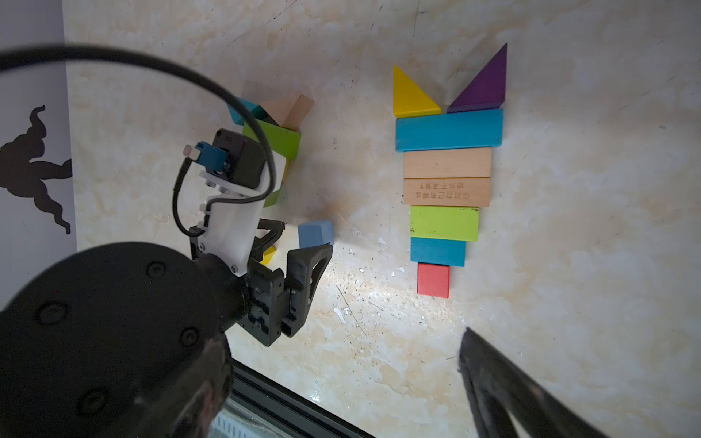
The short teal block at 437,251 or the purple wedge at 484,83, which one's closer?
purple wedge
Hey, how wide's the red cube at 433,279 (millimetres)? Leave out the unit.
30
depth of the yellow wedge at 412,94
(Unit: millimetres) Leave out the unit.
220
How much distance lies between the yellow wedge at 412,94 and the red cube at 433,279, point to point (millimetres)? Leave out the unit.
165
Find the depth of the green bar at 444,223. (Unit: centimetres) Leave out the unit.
24
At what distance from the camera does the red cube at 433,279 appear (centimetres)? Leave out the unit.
25
